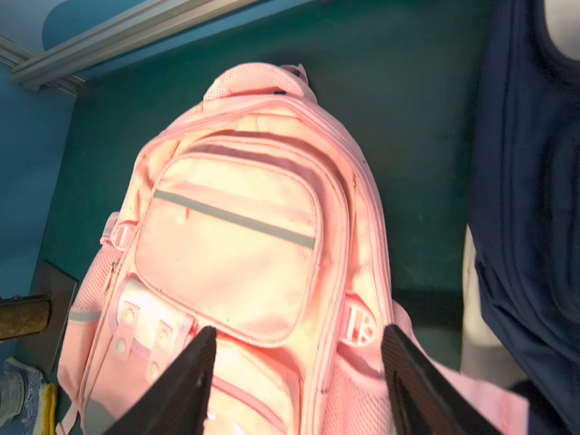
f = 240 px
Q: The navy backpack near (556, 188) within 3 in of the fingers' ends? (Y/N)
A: N
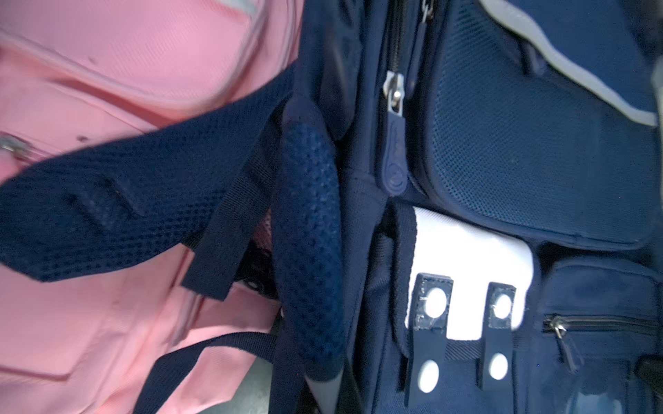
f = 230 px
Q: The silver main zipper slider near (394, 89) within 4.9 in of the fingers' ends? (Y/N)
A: Y
